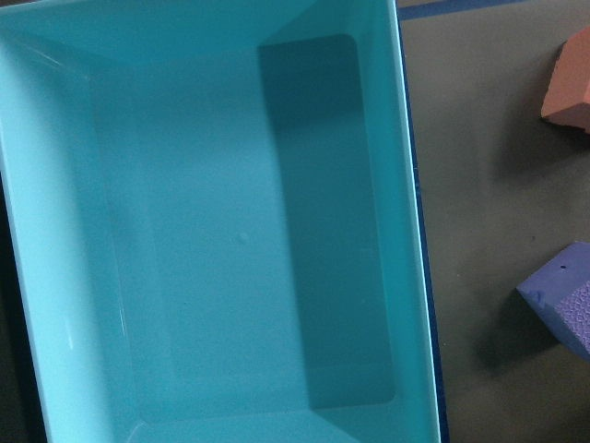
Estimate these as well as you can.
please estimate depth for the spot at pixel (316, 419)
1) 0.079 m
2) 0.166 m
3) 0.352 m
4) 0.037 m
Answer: 3
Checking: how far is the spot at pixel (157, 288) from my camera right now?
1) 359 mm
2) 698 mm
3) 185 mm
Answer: 1
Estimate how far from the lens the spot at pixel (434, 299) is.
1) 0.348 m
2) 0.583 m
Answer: 1
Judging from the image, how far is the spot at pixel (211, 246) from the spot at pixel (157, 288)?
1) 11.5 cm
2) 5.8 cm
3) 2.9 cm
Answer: 2
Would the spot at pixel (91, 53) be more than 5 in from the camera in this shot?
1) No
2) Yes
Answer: 2
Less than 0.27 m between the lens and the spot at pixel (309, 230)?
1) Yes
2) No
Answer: 2
